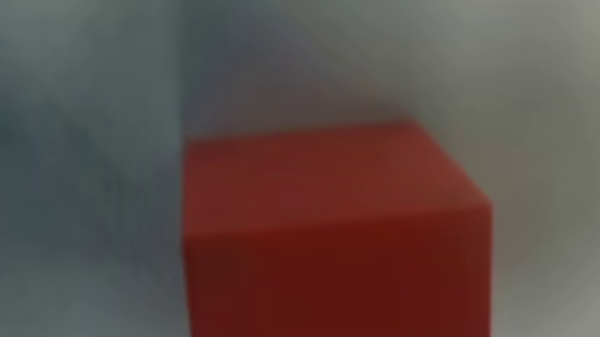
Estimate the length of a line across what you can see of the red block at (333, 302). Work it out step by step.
Actual size ≈ 4.0 cm
Endpoints: (190, 318), (490, 285)
Apparent size = √((490 − 190)² + (318 − 285)²) = 302 px
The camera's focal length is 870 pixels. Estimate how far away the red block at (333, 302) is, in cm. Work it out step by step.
Depth = focal length × actual size / apparent size = 870 × 4.0 / 302 = 11.5 cm
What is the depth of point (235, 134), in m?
0.14
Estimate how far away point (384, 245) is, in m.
0.12
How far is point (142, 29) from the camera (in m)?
0.14
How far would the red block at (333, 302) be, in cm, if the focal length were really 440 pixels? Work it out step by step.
Depth = focal length × actual size / apparent size = 440 × 4.0 / 302 = 5.8 cm
